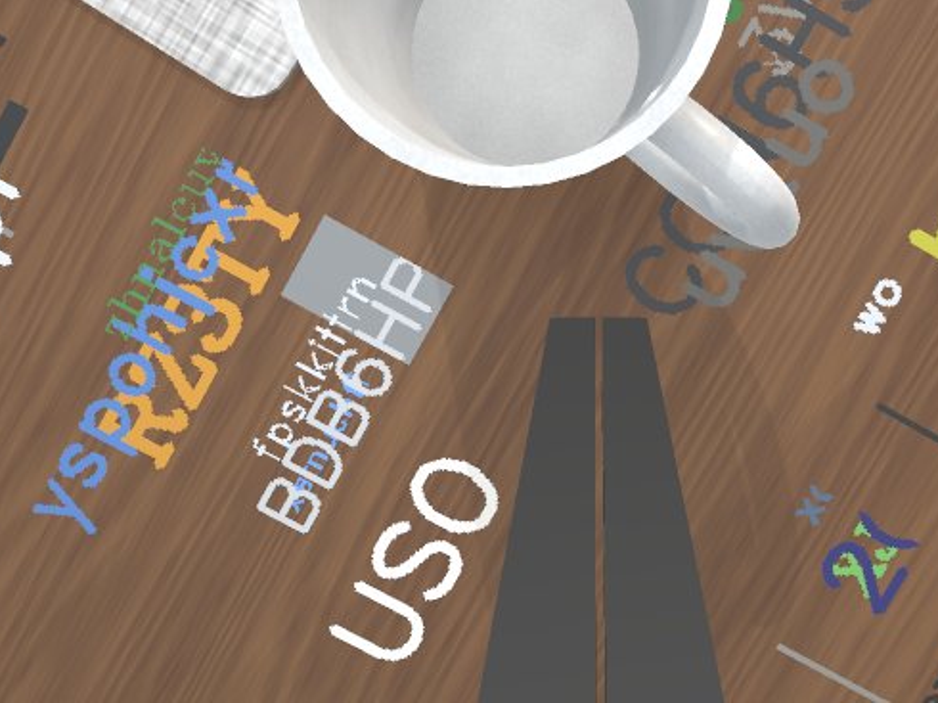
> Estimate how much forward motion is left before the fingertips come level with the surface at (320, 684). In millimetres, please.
The approach depth from the fingertips to the surface at (320, 684) is about 44 millimetres.
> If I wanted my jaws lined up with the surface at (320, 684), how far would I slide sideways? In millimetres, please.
Compared with the fingertips, the surface at (320, 684) sits off to the side by 76 millimetres left.
